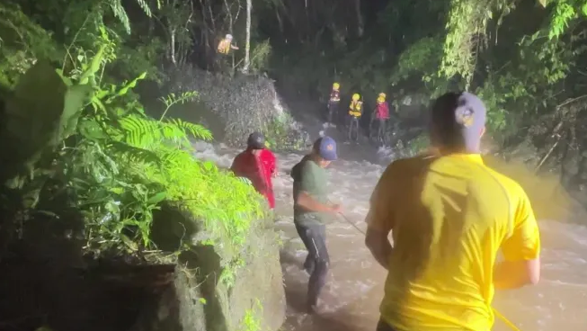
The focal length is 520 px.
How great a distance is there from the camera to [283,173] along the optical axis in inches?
528

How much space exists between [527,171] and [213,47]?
37.2ft

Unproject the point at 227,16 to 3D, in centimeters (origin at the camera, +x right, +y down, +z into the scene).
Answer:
(-213, -487, 1704)

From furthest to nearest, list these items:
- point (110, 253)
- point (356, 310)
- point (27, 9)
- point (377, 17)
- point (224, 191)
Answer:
1. point (377, 17)
2. point (27, 9)
3. point (356, 310)
4. point (224, 191)
5. point (110, 253)

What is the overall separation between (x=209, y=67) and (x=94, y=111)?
14764 millimetres

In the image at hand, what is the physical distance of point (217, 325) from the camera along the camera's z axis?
349 cm

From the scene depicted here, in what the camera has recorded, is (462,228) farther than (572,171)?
No

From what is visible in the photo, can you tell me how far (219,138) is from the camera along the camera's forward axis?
1507cm

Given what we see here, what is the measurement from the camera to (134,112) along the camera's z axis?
14.0 ft

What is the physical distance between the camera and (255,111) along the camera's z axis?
15.8 meters

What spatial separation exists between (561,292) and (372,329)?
10.7ft

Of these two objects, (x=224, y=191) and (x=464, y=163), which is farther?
(x=224, y=191)

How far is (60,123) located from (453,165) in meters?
1.96

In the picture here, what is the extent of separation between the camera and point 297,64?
811 inches

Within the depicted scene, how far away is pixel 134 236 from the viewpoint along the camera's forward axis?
322cm

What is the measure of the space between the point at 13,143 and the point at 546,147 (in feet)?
31.1

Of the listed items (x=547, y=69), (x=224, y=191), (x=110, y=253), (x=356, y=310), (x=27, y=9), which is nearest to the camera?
(x=110, y=253)

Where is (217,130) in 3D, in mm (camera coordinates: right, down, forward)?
(-2161, -1001, 15108)

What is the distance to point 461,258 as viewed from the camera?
233 cm

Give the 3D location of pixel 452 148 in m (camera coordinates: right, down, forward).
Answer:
(0.75, -0.08, 2.40)

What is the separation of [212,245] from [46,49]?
2.89 meters

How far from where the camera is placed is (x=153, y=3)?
15.9 metres

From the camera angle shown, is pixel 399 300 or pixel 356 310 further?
pixel 356 310
